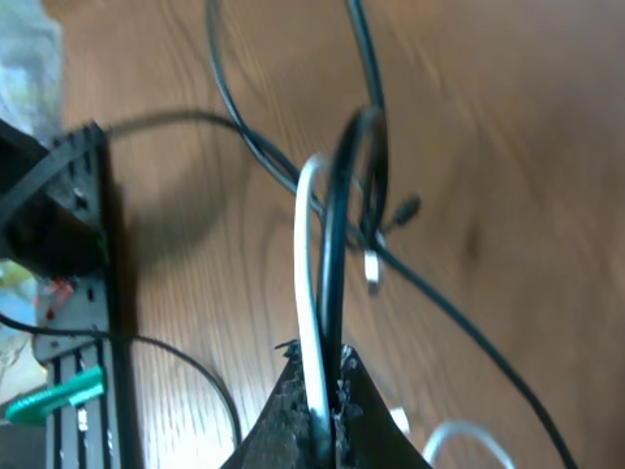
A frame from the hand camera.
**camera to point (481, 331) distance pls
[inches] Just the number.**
12.7

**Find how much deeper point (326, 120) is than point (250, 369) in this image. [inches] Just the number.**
5.0

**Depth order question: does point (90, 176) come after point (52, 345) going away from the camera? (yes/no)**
yes

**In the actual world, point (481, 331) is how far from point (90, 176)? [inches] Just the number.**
16.7

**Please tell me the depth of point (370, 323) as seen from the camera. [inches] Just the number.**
13.6

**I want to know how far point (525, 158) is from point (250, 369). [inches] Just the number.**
12.3

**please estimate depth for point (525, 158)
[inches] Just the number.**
15.5

